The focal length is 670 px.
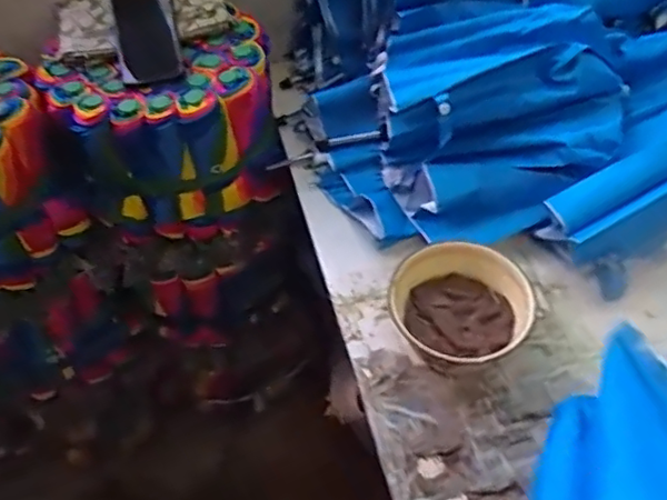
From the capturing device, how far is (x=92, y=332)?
112.2 centimetres

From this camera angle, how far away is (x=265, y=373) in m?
1.308

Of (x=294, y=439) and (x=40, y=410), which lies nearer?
(x=40, y=410)

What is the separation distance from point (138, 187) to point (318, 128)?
0.256m

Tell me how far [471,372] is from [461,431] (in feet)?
0.219

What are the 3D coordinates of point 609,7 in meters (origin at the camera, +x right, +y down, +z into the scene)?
(0.351, -0.308, 0.845)

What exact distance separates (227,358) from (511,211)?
648 millimetres

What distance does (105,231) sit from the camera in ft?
3.123

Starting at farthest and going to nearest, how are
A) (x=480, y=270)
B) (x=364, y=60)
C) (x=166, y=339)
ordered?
(x=166, y=339)
(x=364, y=60)
(x=480, y=270)

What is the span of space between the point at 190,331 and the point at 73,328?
7.49 inches

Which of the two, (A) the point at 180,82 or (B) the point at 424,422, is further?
(A) the point at 180,82

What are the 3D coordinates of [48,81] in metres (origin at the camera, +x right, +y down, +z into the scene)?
(-0.373, -0.220, 0.872)

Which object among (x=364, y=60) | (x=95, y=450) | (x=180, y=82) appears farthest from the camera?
(x=95, y=450)

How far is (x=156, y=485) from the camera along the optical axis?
58.84 inches

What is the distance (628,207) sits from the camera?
72.6 cm

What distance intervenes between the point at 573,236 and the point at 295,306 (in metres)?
0.562

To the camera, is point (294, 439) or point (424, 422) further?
point (294, 439)

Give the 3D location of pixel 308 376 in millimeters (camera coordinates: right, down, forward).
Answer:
(-53, 268, 1414)

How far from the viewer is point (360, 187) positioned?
0.877 m

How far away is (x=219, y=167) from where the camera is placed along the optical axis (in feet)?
2.881

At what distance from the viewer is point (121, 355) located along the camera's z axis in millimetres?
1174

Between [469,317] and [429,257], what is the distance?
77 mm

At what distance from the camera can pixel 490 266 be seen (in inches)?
28.45
